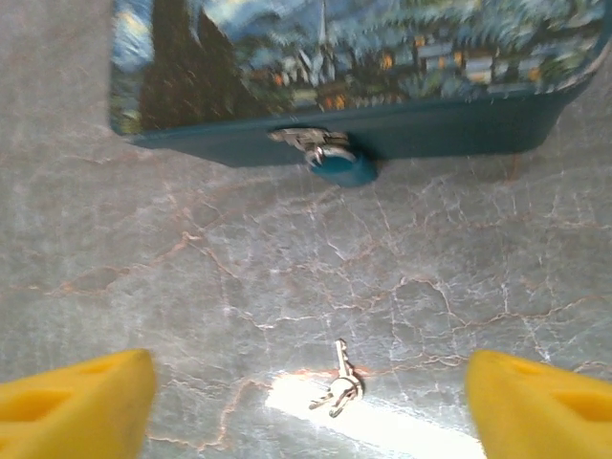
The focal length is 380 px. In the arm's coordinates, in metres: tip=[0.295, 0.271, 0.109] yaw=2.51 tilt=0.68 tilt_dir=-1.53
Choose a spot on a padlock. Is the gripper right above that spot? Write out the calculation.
Padlock: at (340, 165)
Going straight down, the gripper lands at: (399, 312)
Offset right in the image ≈ -0.017 m
Offset up in the image ≈ 0.066 m
Image right, in the arm's axes = (cos(yaw), sin(yaw)) = (cos(2.51), sin(2.51)) = (-0.807, 0.590)
Image up, in the arm's axes = (-sin(yaw), cos(yaw)) = (-0.590, -0.807)
Move = offset right × image right + offset up × image up = -0.017 × (-0.807, 0.590) + 0.066 × (-0.590, -0.807) = (-0.025, -0.063) m
Target = tip + move = (0.295, 0.271) + (-0.025, -0.063) = (0.270, 0.208) m
Length of the move = √((-0.025)² + (-0.063)²) = 0.068 m
Lined up (within 0.02 m)? 0.068 ≥ 0.02, so no
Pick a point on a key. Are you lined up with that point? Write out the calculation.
Key: at (336, 382)
Going straight down, the gripper lands at: (399, 312)
Offset right in the image ≈ -0.032 m
Offset up in the image ≈ -0.038 m
Image right, in the arm's axes = (cos(yaw), sin(yaw)) = (cos(2.51), sin(2.51)) = (-0.807, 0.590)
Image up, in the arm's axes = (-sin(yaw), cos(yaw)) = (-0.590, -0.807)
Move = offset right × image right + offset up × image up = -0.032 × (-0.807, 0.590) + (-0.038) × (-0.590, -0.807) = (0.048, 0.012) m
Target = tip + move = (0.295, 0.271) + (0.048, 0.012) = (0.343, 0.283) m
Length of the move = √(0.048² + 0.012²) = 0.049 m
Lined up (within 0.02 m)? 0.049 ≥ 0.02, so no
